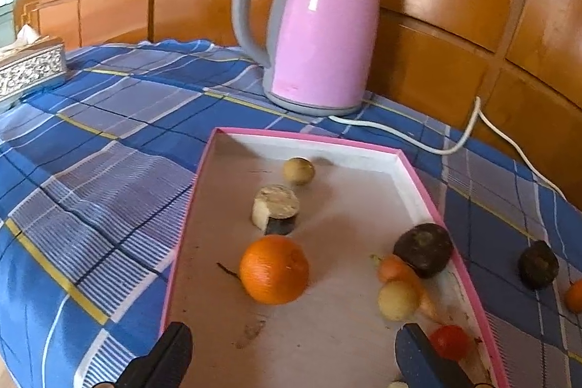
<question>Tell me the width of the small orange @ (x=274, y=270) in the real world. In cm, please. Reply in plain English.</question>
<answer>For the small orange @ (x=274, y=270), the width is 3.8 centimeters.</answer>
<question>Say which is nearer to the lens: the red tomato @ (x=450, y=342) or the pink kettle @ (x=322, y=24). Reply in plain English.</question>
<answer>Of the red tomato @ (x=450, y=342) and the pink kettle @ (x=322, y=24), the lower depth value goes to the red tomato.</answer>
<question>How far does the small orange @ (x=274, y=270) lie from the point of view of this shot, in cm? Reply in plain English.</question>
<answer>Along the camera's viewing axis, the small orange @ (x=274, y=270) is 16.6 centimeters out.</answer>
